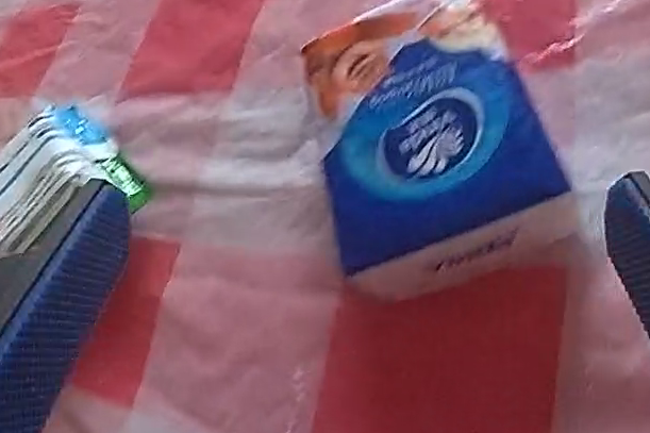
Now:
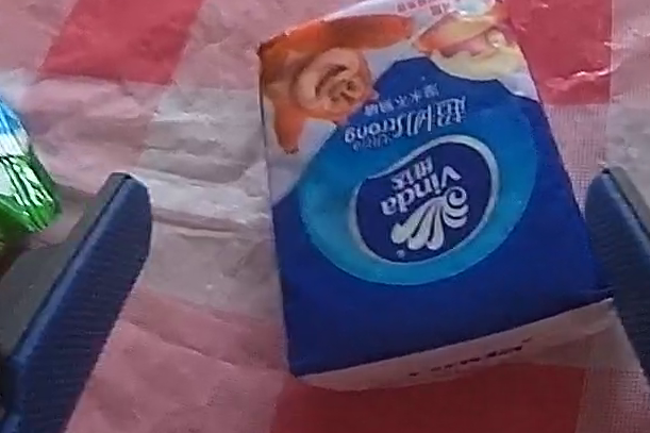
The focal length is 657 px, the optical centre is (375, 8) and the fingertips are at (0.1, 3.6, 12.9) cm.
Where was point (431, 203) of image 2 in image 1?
[435, 140]
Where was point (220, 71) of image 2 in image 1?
[273, 76]
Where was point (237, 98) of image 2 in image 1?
[289, 94]
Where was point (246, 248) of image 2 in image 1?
[304, 204]
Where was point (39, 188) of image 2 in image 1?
[132, 181]
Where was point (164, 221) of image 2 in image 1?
[235, 195]
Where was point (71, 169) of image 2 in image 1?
[158, 164]
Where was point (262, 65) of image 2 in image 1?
[306, 62]
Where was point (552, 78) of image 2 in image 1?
[530, 52]
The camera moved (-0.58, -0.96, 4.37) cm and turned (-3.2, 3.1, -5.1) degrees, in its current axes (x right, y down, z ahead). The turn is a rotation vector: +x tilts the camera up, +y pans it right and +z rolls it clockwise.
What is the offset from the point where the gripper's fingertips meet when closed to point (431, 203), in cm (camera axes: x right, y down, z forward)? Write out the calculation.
Same point in image 1: (435, 140)
Lens distortion: small
With the camera's turn undone = (435, 140) rotated by (3.2, -3.1, 5.1) degrees = (389, 105)
Disparity in y = 105 - 203 = -98 px
Pixels from centre = 105 - 8 = 97 px
Depth = (focal length · move down - pixels from centre · move ahead) / disparity = (657 · (-0.96) - 97 · 4.37) / (-98) = (-630.72 - 423.89) / (-98) = -1054.61 / (-98) = 10.8 cm
Right of the camera = (x - centre x) · depth / focal length = (431 - 375) · 10.8 / 657 = 0.9 cm
Down from the camera = (y - centre y) · depth / focal length = (203 - 8) · 10.8 / 657 = 3.2 cm
Offset = (right, down, depth) - fingertips = (0.9, 3.2, 10.8) - (0.1, 3.6, 12.9) = (0.8, -0.4, -2.1) cm
Between the fingers? yes
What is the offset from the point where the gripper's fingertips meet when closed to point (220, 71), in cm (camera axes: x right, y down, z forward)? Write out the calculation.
Same point in image 1: (273, 76)
Lens distortion: small
With the camera's turn undone = (273, 76) rotated by (3.2, -3.1, 5.1) degrees = (233, 29)
Disparity in y = 29 - 71 = -42 px
Pixels from centre = 29 - 8 = 21 px
Depth = (focal length · move down - pixels from centre · move ahead) / disparity = (657 · (-0.96) - 21 · 4.37) / (-42) = (-630.72 - 91.77) / (-42) = -722.49 / (-42) = 17.2 cm
Right of the camera = (x - centre x) · depth / focal length = (220 - 375) · 17.2 / 657 = -4.1 cm
Down from the camera = (y - centre y) · depth / focal length = (71 - 8) · 17.2 / 657 = 1.6 cm
Offset = (right, down, depth) - fingertips = (-4.1, 1.6, 17.2) - (0.1, 3.6, 12.9) = (-4.2, -2.0, 4.3) cm
Between the fingers? no
